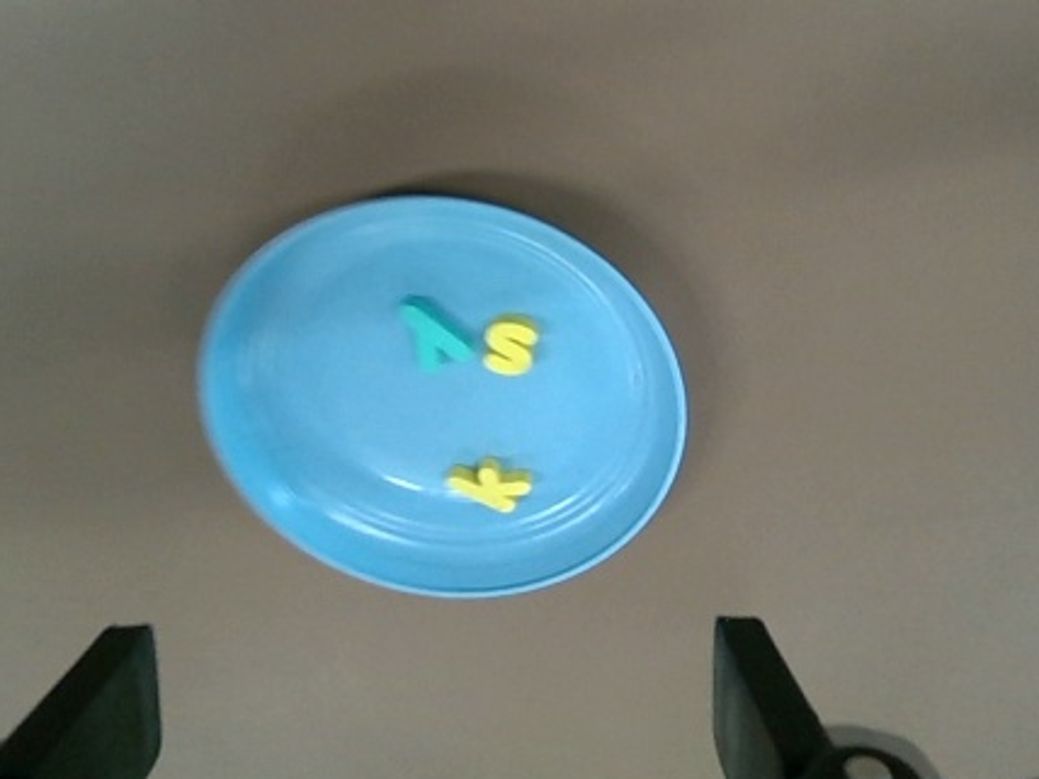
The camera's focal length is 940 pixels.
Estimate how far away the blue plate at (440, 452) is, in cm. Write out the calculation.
Actual size ≈ 19.6 cm
Opposite edges: (202, 396), (683, 396)
Size in pixels = 683 - 202 = 481 px
Depth = focal length * actual size / size in pixels = 940 * 19.6 / 481 = 38.3 cm
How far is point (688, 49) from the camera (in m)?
0.327
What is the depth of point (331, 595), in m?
0.471
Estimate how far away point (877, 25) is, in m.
0.318
